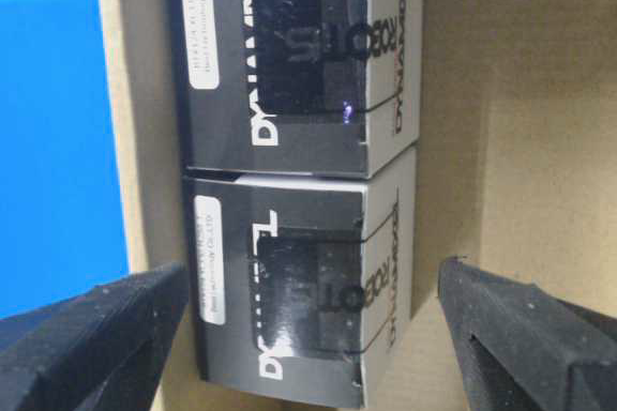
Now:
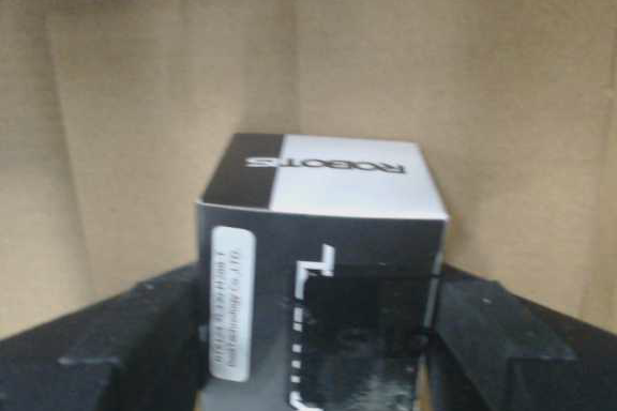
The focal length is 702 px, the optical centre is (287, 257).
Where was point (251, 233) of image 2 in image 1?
moved
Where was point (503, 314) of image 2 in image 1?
on the gripper
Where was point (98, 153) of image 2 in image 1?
[511, 223]
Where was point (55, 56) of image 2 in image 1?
[491, 134]
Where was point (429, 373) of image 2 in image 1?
on the gripper
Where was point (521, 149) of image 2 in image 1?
out of view
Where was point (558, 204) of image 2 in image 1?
out of view
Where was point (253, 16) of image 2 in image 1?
out of view
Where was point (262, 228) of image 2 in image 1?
moved
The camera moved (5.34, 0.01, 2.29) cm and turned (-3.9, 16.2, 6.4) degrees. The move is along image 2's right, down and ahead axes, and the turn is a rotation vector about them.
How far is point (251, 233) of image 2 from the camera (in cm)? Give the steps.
Same point in image 1: it moved, so can't triangulate
Depth by eye ≈ 13.1 cm
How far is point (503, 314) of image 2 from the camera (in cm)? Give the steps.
Same point in image 1: it moves with the camera, so can't triangulate
Depth by eye ≈ 11.2 cm
